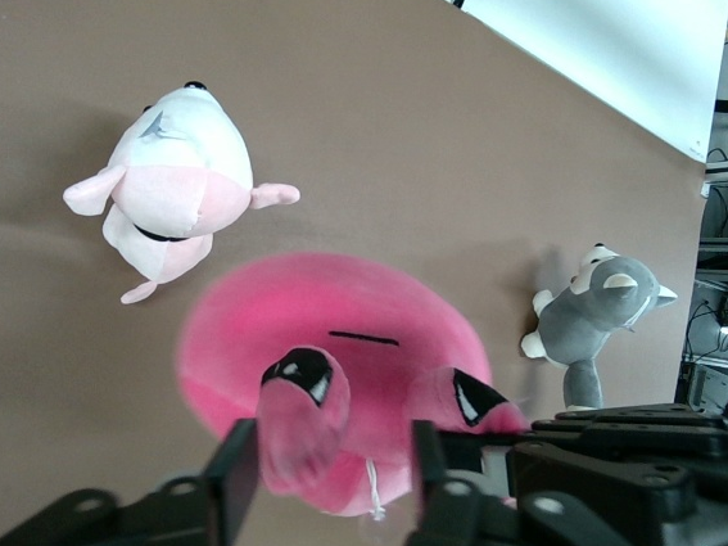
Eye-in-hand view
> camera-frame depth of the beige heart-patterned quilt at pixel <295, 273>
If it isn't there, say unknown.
unknown
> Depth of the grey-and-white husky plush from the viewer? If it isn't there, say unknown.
The camera is separated from the grey-and-white husky plush by 27.6 inches.
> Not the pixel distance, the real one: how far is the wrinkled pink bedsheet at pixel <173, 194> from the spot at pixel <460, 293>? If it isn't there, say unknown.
unknown
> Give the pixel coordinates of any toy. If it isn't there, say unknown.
<335, 335>
